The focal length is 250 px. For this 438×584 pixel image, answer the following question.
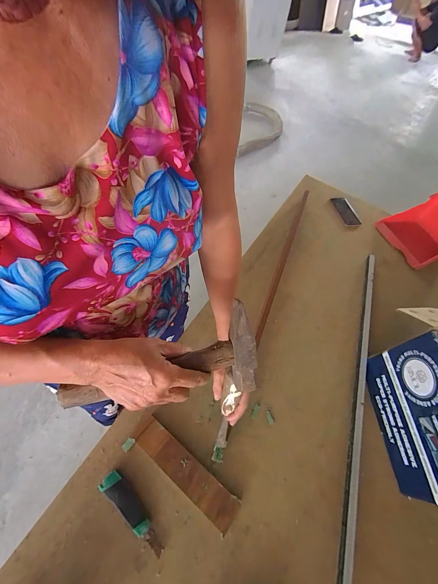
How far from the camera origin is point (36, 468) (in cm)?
90.8

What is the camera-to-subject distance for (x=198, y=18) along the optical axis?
0.18 metres

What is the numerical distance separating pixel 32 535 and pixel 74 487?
0.09 meters

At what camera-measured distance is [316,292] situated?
0.80 m

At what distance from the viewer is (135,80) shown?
0.17m

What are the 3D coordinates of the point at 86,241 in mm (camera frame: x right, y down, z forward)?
(-108, -41, 200)

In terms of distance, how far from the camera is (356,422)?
57.7cm

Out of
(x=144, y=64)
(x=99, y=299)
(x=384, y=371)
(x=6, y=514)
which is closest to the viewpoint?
(x=144, y=64)

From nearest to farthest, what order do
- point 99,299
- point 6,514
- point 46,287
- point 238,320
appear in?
1. point 46,287
2. point 99,299
3. point 238,320
4. point 6,514

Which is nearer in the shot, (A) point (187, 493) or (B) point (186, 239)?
(B) point (186, 239)

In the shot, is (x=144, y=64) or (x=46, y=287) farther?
(x=46, y=287)

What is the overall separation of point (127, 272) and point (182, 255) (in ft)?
0.22

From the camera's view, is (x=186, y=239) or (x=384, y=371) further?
(x=384, y=371)

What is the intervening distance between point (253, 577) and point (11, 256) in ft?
2.11

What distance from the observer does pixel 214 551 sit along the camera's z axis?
464 mm

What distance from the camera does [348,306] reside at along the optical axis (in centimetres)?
76.4

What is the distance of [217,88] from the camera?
220 millimetres

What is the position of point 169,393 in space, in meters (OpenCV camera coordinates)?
(-0.059, 0.121, 0.291)

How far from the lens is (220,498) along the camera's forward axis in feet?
1.63

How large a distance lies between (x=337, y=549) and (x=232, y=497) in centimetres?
20.5

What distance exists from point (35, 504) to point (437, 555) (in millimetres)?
1150

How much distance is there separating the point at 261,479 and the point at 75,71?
679 millimetres

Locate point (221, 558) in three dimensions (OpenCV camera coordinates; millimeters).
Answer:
(6, 501, 459)
